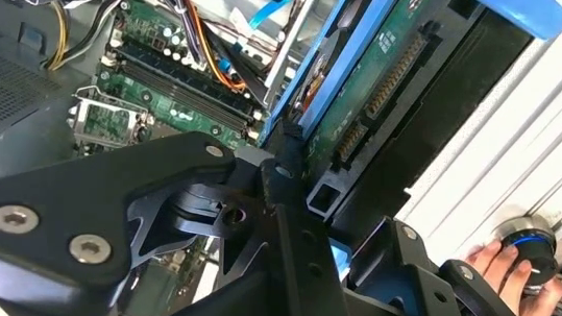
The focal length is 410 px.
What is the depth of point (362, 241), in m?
0.137
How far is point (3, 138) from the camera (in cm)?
30.2
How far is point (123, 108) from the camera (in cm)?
40.4
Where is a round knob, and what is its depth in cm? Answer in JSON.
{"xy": [530, 234], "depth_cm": 45.5}
